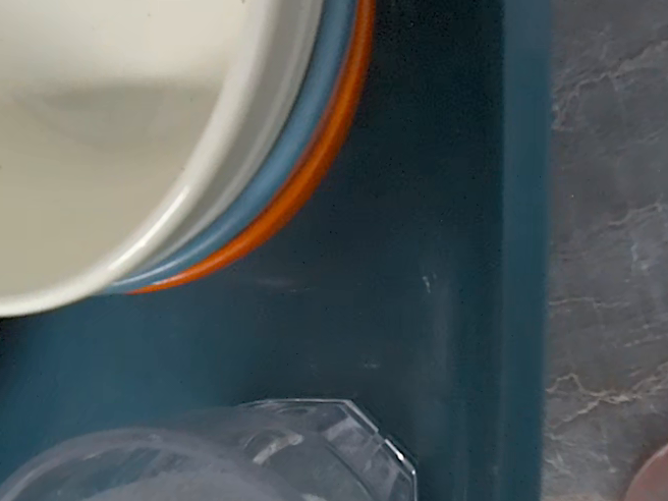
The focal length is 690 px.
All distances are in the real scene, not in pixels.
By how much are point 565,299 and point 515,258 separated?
0.074 metres

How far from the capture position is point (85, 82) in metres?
0.156

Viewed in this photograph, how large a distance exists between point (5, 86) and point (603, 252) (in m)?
0.146

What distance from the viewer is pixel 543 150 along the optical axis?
11.6 cm

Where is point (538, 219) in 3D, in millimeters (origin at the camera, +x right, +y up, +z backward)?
(35, 4, -115)

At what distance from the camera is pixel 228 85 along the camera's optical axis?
93 mm

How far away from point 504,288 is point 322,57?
0.047 meters

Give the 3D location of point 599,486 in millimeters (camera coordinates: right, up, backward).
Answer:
(73, -61, -176)

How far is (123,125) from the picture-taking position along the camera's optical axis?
152mm

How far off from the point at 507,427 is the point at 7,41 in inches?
4.97

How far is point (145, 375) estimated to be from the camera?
0.208 metres

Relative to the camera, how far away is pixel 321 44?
0.385 ft

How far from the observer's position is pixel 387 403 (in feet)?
0.614

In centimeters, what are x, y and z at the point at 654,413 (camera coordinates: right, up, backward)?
(8.6, -4.1, -17.4)

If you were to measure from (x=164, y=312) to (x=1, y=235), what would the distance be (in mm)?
85

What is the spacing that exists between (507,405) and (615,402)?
3.09 inches

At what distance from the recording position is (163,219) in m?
0.099

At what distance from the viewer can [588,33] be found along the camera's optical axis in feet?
0.602
